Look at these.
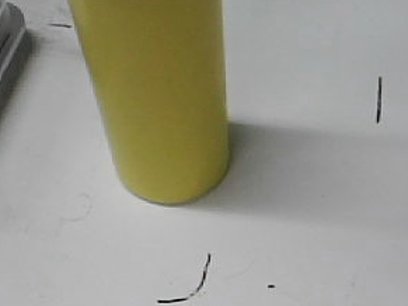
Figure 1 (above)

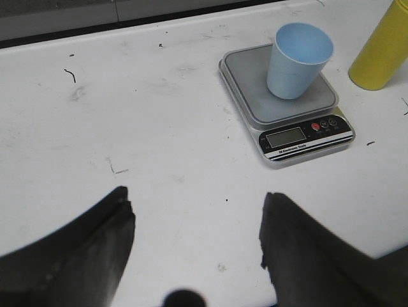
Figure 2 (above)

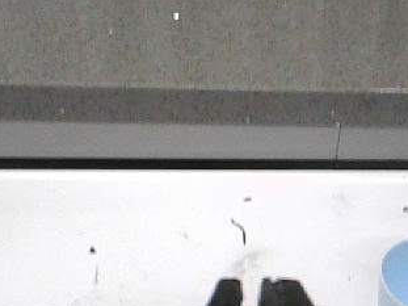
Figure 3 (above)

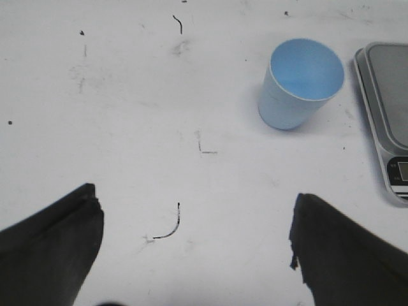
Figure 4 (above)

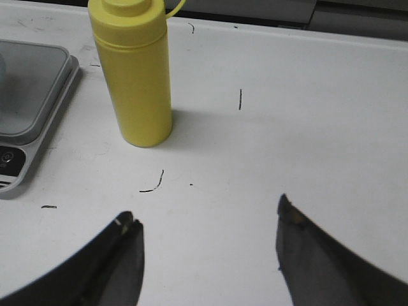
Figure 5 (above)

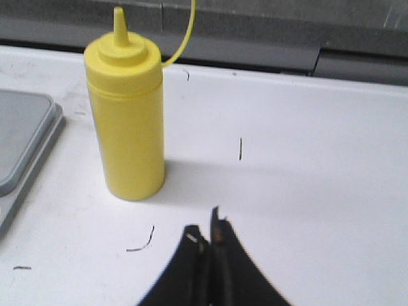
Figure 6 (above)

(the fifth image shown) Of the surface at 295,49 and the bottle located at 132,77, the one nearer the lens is the bottle located at 132,77.
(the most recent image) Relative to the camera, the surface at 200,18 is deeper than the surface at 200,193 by 0.102 m.
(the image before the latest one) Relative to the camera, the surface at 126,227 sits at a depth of 0.096 m.
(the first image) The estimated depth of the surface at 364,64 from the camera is 0.439 m.
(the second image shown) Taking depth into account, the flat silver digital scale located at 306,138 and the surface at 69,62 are 0.388 m apart.
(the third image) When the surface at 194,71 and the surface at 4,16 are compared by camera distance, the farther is the surface at 4,16.
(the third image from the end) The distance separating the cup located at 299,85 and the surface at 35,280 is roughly 0.348 m.
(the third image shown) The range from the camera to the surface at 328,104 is 0.583 m.
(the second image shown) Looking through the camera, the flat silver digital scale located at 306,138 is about 0.439 m away.
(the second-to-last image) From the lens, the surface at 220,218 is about 0.329 m away.
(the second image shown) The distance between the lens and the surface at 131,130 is 0.448 m.
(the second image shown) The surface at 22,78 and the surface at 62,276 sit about 0.500 m from each other.
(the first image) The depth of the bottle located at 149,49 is 0.290 m.
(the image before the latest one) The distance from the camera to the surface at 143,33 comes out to 0.250 m.
